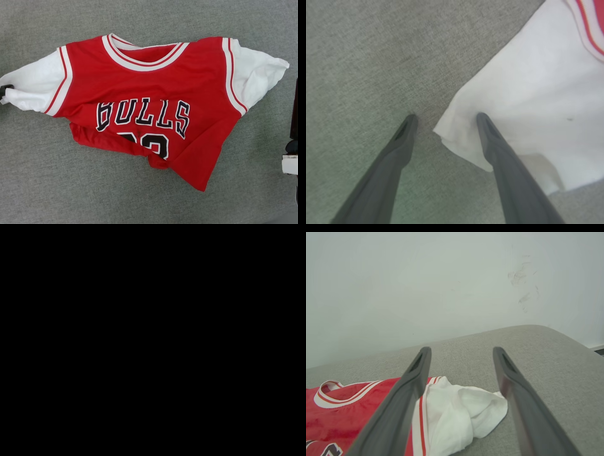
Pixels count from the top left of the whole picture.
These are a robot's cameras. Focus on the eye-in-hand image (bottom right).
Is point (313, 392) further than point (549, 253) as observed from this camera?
No

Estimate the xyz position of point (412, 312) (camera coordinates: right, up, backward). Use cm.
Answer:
(-15.0, 11.2, -55.2)

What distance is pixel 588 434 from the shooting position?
0.537ft

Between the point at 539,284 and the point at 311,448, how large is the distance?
703mm

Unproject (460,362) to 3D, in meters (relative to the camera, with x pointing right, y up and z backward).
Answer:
(0.012, -0.037, -0.313)

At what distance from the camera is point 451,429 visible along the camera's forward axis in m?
0.172

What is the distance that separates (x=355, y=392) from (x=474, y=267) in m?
0.479

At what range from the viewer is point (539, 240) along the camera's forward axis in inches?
19.61

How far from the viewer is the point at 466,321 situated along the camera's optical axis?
59.0cm

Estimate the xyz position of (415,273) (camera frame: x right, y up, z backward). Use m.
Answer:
(-0.128, 0.229, -0.501)

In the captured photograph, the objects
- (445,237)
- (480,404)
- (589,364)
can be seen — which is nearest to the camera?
(480,404)

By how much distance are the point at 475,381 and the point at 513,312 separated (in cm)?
42.9

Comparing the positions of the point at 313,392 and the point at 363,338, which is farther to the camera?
the point at 363,338

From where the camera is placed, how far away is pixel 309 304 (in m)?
0.506

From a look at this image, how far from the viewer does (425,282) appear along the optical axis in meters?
0.516

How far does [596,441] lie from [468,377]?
18.0cm

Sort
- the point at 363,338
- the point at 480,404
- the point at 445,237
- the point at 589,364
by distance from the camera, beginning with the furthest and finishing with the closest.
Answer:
the point at 363,338 > the point at 445,237 > the point at 589,364 > the point at 480,404

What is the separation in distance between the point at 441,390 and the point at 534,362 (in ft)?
0.585

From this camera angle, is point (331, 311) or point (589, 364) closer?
point (589, 364)

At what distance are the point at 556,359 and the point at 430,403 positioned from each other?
24.1cm

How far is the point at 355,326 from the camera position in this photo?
21.74 inches

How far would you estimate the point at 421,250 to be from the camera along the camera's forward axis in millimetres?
476

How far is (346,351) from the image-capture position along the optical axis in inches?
23.21
